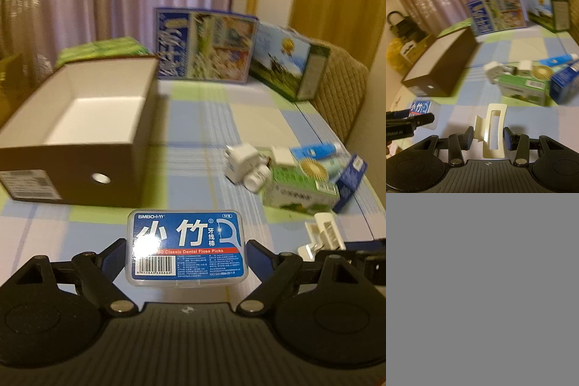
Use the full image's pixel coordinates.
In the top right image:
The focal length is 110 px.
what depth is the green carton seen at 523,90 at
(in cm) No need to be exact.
23 cm
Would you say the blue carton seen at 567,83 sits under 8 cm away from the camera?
no
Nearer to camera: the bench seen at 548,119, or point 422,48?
the bench seen at 548,119
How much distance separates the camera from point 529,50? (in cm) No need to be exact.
37 cm
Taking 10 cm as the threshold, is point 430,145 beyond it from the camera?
no
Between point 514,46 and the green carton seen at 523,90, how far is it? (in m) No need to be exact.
0.27 m
